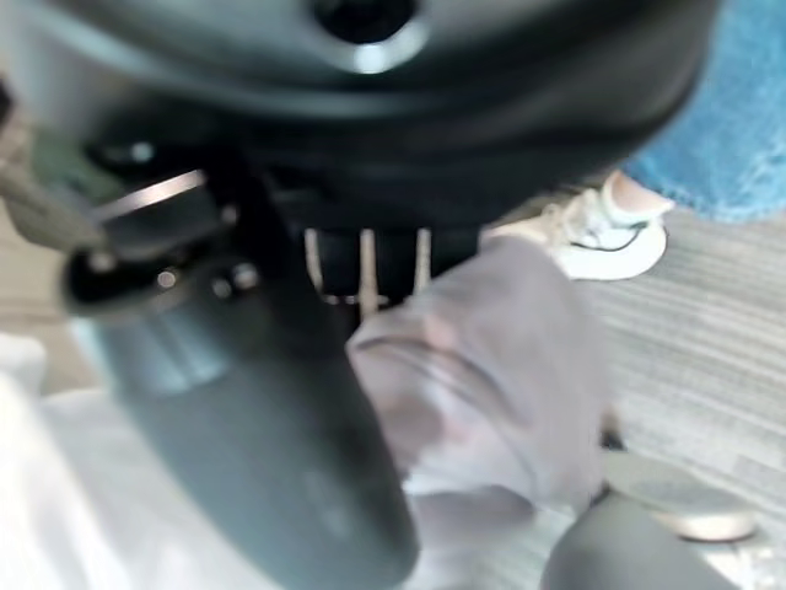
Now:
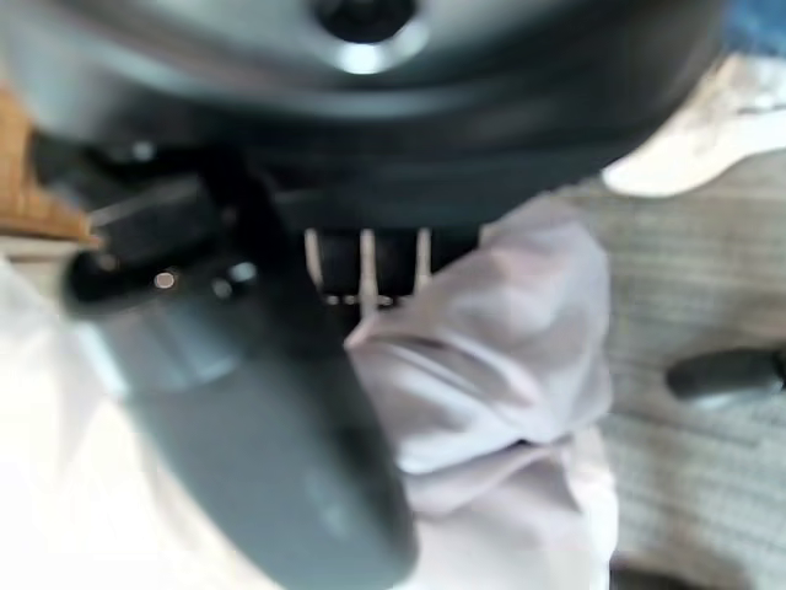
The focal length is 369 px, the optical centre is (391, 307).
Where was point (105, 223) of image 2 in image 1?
on the gripper
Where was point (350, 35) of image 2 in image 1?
on the gripper
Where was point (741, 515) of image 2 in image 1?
[527, 567]
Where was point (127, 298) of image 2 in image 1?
on the gripper
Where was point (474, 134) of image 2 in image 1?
on the gripper
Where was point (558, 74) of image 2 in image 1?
on the gripper
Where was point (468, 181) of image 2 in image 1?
on the gripper
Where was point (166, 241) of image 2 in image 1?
on the gripper
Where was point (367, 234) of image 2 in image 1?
on the gripper
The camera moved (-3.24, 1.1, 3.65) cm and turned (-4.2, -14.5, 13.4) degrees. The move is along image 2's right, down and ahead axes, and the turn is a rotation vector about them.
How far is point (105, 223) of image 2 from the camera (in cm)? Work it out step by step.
Match in image 1: it moves with the camera, so can't triangulate
Estimated depth: about 5.6 cm
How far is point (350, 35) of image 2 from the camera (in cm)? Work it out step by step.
Match in image 1: it moves with the camera, so can't triangulate
Estimated depth: about 4.8 cm
